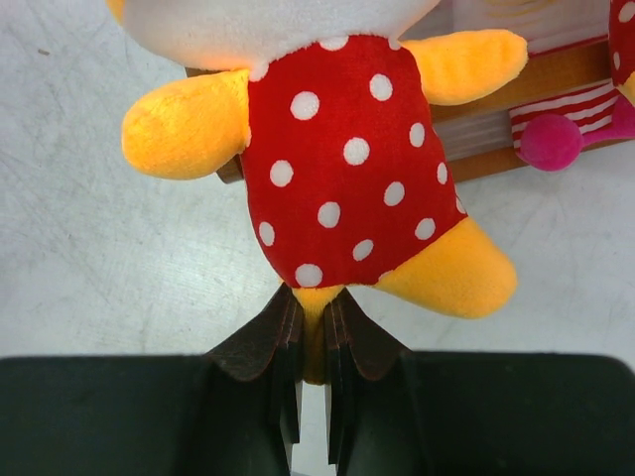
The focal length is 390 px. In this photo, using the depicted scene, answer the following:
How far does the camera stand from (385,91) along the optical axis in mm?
113

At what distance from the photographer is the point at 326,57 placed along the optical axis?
107 millimetres

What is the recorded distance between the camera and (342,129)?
0.364 feet

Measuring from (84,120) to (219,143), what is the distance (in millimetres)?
324

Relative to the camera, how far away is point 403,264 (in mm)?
131

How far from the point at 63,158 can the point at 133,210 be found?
82 mm

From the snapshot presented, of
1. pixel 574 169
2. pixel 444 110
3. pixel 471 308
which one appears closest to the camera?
pixel 471 308

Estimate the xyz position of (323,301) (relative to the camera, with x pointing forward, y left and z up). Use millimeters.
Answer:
(121, -3, -20)

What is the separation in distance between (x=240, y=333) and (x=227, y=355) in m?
0.016

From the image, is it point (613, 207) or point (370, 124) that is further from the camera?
point (613, 207)

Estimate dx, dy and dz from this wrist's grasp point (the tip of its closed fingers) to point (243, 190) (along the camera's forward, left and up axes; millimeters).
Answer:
(217, 64, 62)

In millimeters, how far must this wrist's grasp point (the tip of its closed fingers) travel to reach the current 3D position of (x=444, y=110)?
118

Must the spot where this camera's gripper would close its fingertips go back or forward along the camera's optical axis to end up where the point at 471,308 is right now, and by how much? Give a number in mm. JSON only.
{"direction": "back", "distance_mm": 20}

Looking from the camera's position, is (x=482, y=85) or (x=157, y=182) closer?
(x=482, y=85)

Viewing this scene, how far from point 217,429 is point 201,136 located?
0.085m

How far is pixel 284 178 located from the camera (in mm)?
115

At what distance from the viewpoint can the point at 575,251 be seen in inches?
14.39

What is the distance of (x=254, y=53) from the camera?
107 millimetres

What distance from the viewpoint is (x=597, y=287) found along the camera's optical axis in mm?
369

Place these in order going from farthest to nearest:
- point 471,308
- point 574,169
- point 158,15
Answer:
point 574,169 → point 471,308 → point 158,15

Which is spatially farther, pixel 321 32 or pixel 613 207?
pixel 613 207

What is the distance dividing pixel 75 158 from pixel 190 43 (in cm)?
32.6

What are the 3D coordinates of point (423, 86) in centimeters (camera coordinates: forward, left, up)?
(12.9, -3.6, 5.0)

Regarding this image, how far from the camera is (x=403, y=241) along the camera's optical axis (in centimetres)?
12.8

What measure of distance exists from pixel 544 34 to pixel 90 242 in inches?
15.61

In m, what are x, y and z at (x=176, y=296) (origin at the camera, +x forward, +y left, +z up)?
(0.380, 0.136, -0.058)

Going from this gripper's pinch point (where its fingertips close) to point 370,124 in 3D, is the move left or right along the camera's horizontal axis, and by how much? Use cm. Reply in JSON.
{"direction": "right", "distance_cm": 1.9}
